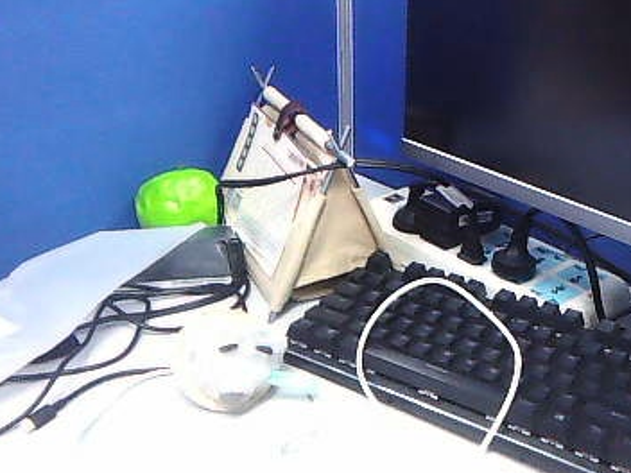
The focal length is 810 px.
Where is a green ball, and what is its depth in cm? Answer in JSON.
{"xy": [172, 197], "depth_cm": 74.3}
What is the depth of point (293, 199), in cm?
68.9
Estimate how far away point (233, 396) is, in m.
0.57
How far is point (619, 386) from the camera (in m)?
0.56
